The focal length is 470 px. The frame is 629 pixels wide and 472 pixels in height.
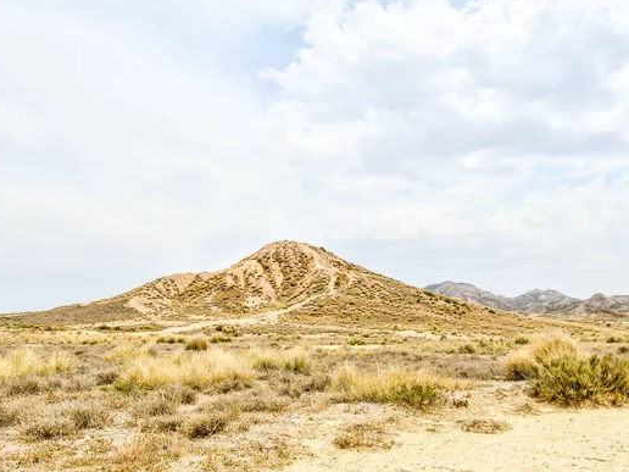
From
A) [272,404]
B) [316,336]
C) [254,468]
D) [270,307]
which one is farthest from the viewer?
[270,307]

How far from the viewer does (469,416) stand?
9187 millimetres

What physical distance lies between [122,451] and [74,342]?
26.3m

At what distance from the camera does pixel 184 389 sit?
10.9m

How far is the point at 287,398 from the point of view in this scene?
35.0 ft

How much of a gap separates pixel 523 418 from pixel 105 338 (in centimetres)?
2977

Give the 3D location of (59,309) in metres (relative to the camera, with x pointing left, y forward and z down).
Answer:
(42.17, 79.82, 12.21)

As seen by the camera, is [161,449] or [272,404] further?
[272,404]

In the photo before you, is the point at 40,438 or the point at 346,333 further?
the point at 346,333

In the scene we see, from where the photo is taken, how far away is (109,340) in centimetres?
3014

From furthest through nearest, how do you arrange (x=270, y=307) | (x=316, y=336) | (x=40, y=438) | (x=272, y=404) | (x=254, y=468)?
(x=270, y=307)
(x=316, y=336)
(x=272, y=404)
(x=40, y=438)
(x=254, y=468)

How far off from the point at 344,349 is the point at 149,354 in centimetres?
905

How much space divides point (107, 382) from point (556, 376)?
36.7ft

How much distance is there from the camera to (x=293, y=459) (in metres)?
6.72

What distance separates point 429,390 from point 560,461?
11.8 ft

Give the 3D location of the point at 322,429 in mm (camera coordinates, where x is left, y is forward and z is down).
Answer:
(-145, 8311, 3430)

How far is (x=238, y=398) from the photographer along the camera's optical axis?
1035 cm

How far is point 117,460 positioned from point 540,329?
57014mm

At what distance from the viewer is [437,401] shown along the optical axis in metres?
9.90

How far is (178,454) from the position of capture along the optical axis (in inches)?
266

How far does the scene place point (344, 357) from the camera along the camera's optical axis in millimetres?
18696

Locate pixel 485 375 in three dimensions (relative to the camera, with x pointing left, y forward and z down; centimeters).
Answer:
(-507, 1376, 413)

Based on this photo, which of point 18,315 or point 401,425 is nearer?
point 401,425
